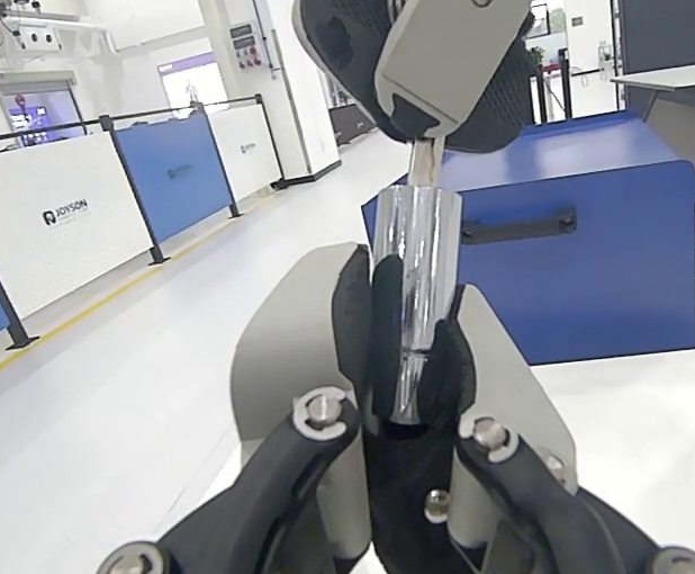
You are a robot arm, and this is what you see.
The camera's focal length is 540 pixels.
From where the picture was taken, point 520,195 is about 0.6 m away.
Point 23,178 sits deeper in the scene than the chrome padlock near 420,269, by 3.6 m.
Point 35,270 has a depth from the camera of 3.7 m.
distance from point 134,331 to the chrome padlock near 420,269 is roughly 3.3 m
In camera coordinates, point 134,331 has a depth of 3.2 m.
The range from the camera to point 158,236 is 4.9 m.
